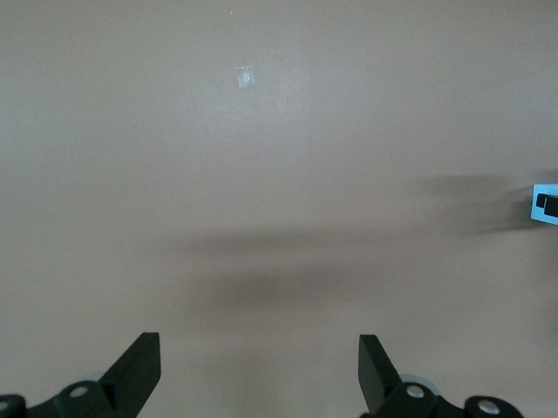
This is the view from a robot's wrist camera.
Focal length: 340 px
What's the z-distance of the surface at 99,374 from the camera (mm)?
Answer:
581 millimeters
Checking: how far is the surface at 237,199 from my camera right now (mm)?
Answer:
538 millimeters
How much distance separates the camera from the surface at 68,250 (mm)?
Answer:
547 millimeters
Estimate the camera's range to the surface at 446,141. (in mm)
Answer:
528 millimeters
